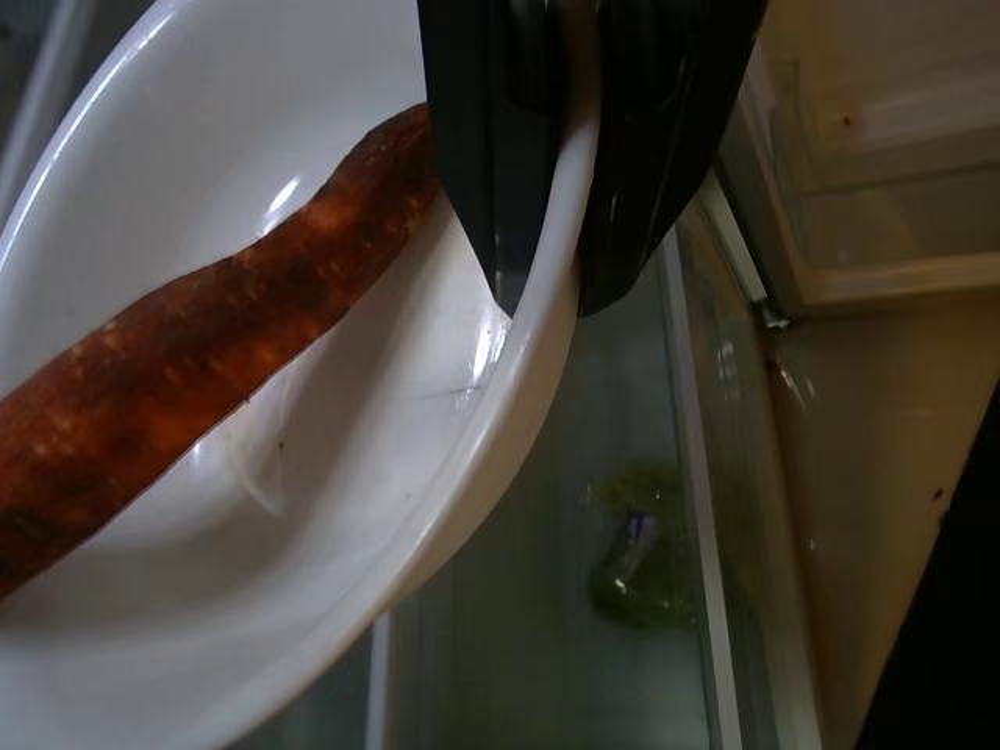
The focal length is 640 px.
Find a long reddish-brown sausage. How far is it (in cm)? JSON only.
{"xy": [102, 421], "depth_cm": 12.7}
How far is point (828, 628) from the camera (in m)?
0.75
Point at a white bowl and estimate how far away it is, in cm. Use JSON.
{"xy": [414, 428], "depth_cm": 13.3}
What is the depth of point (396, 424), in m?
0.14
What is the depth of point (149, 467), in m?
0.13
